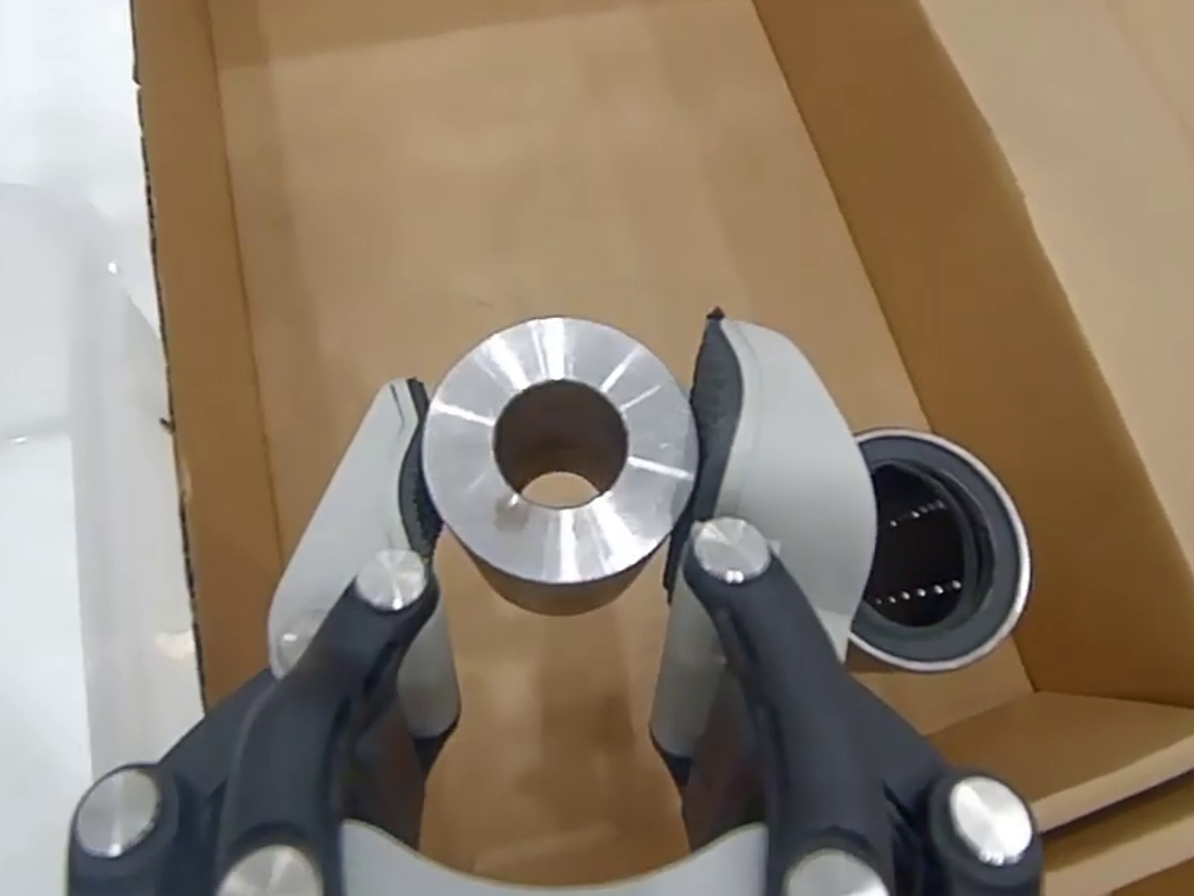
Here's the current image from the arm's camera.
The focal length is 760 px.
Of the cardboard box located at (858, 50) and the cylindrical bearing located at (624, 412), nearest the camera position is the cylindrical bearing.
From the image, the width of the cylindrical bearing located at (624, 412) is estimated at 3.9 centimetres.
